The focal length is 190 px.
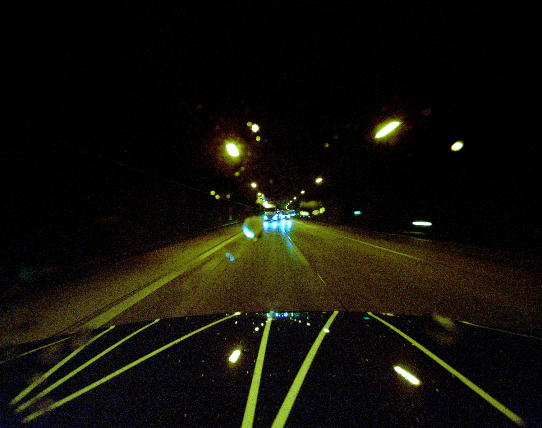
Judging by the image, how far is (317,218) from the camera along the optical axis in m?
41.8

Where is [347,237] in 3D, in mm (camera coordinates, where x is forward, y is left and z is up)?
(13044, -5194, -1476)

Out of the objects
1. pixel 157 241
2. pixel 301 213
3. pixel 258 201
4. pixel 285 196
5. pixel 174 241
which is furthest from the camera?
pixel 301 213

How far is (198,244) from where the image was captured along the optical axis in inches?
425

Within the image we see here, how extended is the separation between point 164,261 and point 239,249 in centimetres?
317

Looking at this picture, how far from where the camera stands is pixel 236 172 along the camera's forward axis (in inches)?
565

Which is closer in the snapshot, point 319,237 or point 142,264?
point 142,264

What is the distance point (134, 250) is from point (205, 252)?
3.23 metres

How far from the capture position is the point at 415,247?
29.4ft

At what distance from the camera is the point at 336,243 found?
10.5 m

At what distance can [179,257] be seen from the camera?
25.5ft

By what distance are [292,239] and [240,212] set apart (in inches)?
1052

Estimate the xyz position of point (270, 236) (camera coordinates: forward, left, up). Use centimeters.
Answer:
(1432, 10, -152)

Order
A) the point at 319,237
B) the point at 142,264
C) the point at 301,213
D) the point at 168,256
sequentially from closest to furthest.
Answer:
the point at 142,264
the point at 168,256
the point at 319,237
the point at 301,213

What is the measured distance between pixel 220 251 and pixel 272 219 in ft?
113

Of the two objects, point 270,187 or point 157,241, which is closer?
point 157,241

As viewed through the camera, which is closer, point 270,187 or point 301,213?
point 270,187

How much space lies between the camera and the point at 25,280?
15.9 ft

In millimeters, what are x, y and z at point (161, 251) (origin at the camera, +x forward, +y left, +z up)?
(8985, 5227, -1684)

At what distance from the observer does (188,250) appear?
9184mm

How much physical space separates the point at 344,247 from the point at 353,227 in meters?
12.2

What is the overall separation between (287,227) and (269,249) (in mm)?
13635

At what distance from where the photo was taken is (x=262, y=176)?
16759 millimetres
